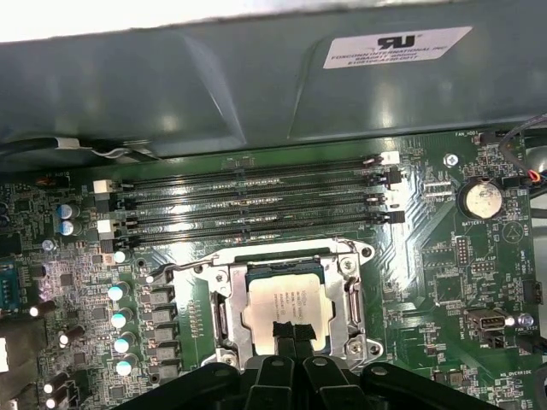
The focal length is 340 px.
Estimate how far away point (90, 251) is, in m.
0.192
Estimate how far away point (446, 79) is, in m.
0.107
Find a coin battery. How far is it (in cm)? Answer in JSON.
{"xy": [480, 199], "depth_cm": 18.6}
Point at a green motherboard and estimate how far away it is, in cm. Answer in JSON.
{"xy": [436, 283], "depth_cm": 19.3}
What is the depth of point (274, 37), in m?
0.069
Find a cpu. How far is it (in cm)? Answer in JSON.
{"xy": [282, 295], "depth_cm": 18.4}
